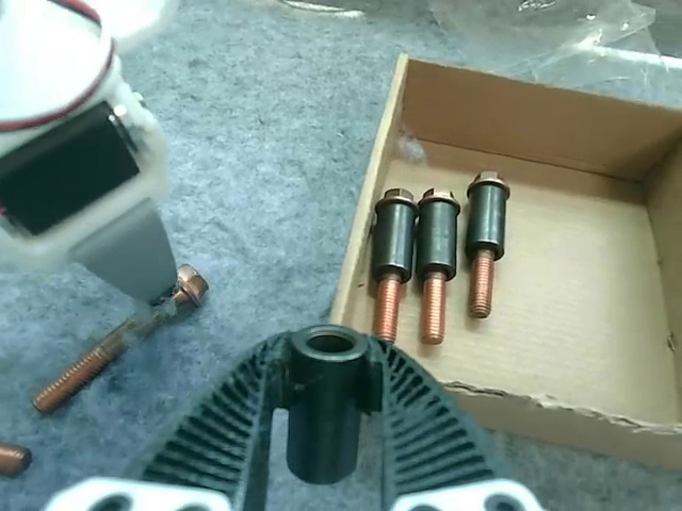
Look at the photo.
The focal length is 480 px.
the sleeve seen at (322, 405) distance to camera (centimetres): 10.6
the cardboard box seen at (512, 101) distance to camera (centimetres): 23.5
the surface at (568, 268) distance to camera (centimetres): 22.7
the surface at (262, 398) distance to camera (centimetres): 9.6
